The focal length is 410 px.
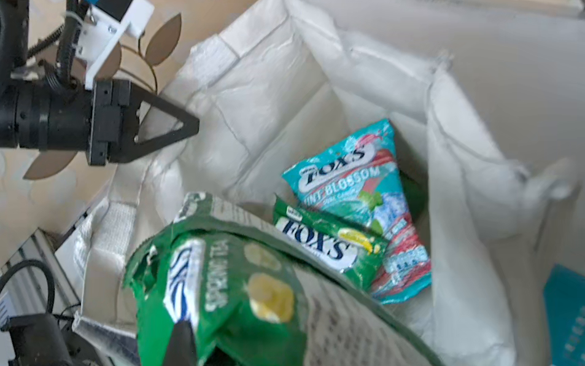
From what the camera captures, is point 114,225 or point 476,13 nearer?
point 114,225

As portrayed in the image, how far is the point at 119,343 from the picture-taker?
27.5 centimetres

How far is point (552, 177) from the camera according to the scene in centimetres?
25.1

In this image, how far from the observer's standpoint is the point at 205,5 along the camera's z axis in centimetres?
78.3

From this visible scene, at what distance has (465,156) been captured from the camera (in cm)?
27.9

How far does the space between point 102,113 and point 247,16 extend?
15.2 centimetres

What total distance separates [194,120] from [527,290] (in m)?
0.261

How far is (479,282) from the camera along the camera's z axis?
0.930ft

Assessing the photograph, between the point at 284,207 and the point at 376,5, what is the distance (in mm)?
432

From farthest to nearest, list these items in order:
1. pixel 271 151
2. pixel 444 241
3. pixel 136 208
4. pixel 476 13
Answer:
pixel 476 13 > pixel 271 151 > pixel 136 208 > pixel 444 241

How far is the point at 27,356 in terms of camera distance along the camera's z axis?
0.414 meters

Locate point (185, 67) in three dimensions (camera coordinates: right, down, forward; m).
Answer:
(-0.100, -0.102, 0.369)

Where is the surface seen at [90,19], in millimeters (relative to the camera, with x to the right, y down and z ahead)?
(-168, -127, 306)

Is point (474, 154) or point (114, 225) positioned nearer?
point (474, 154)

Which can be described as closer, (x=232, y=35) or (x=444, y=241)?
(x=444, y=241)

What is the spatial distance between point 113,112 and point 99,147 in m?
0.029

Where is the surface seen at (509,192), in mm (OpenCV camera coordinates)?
(113, 1, 263)

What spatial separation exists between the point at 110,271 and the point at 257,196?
0.224 meters

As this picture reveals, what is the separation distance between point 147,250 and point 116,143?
237mm

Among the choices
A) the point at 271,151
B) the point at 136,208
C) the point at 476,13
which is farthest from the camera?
the point at 476,13

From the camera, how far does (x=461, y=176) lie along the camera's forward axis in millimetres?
285

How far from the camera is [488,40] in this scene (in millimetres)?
631

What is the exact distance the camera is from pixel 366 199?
17.40 inches
